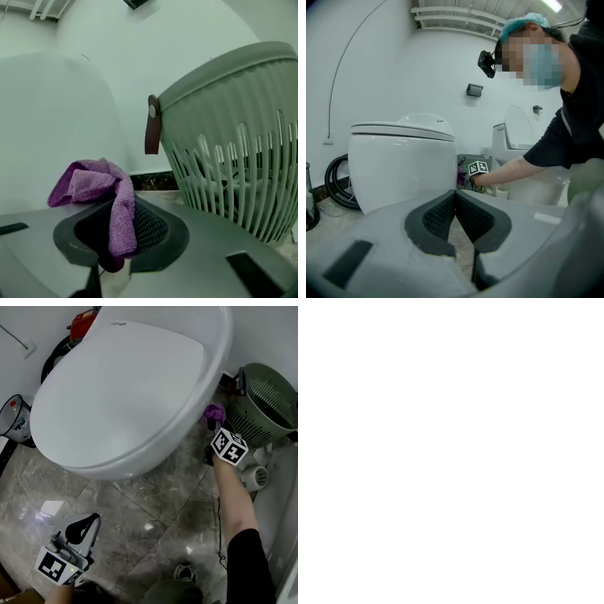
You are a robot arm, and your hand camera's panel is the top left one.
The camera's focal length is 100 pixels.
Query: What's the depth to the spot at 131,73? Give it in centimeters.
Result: 44.5cm.
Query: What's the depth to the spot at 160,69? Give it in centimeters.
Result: 39.4cm.
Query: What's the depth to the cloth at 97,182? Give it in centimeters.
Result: 9.8cm.
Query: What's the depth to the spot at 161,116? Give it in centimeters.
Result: 14.4cm.
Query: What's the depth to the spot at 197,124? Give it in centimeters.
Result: 11.6cm.
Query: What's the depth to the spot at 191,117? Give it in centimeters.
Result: 11.6cm.
